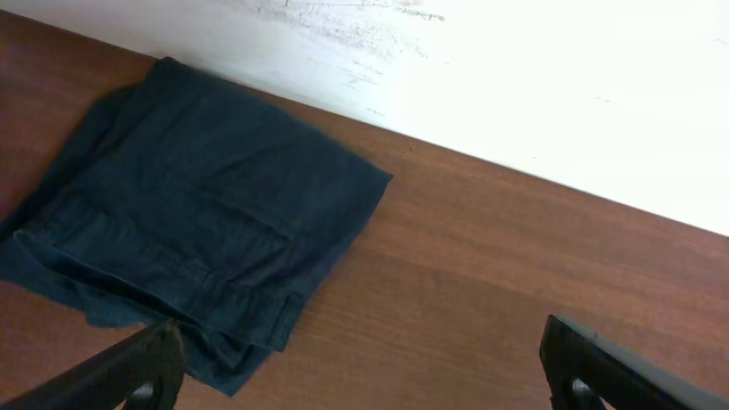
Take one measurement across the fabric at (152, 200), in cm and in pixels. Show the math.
Real span ≈ 28.8 cm
Endpoints: (62, 150), (314, 290)
Apparent span = √((314 − 62)² + (290 − 150)²) = 288 px
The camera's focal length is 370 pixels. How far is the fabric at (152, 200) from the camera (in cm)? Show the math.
Depth = focal length × real span / apparent span = 370 × 28.8 / 288 = 37.0 cm
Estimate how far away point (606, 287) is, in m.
0.429
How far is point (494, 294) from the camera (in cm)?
40.4
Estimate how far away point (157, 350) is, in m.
0.084
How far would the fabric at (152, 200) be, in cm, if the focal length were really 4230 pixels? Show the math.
Depth = focal length × real span / apparent span = 4230 × 28.8 / 288 = 423.0 cm
